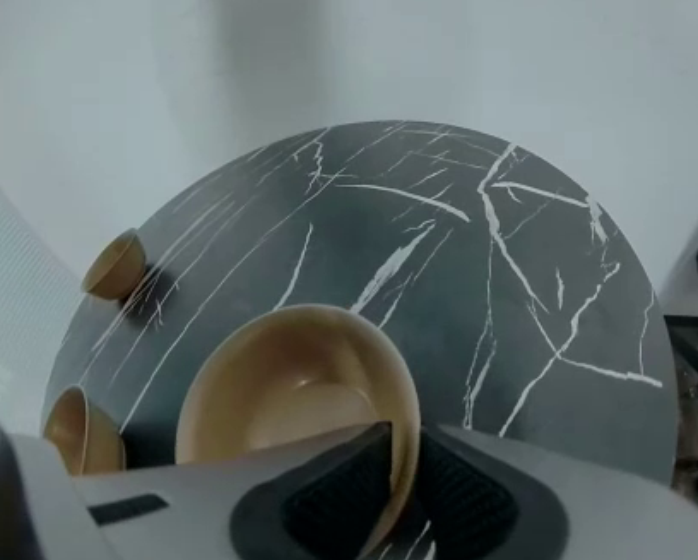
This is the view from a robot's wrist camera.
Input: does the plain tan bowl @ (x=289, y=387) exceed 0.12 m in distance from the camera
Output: yes
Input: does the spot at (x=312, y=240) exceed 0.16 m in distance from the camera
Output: yes
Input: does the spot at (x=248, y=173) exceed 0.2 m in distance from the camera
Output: yes
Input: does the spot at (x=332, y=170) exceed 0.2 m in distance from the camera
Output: yes
